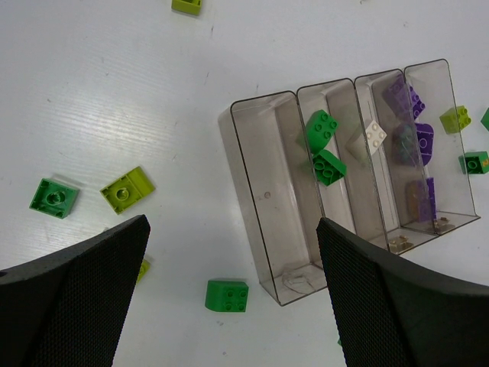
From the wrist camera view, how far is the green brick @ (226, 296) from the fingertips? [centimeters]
23.1
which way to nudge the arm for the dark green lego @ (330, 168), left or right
right
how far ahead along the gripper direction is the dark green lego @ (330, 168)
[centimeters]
17.8
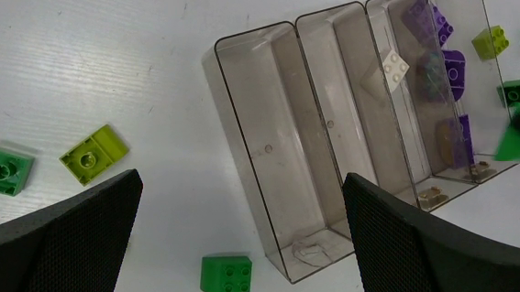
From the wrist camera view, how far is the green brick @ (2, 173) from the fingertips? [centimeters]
25.0
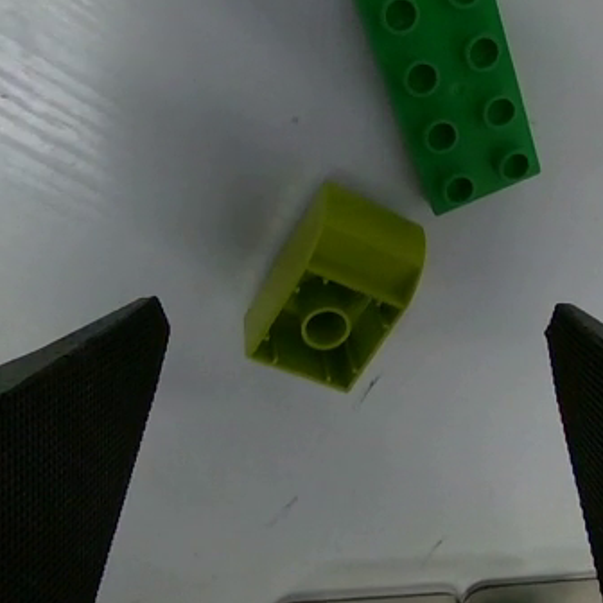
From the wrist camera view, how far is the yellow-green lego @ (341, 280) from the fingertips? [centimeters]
2.7
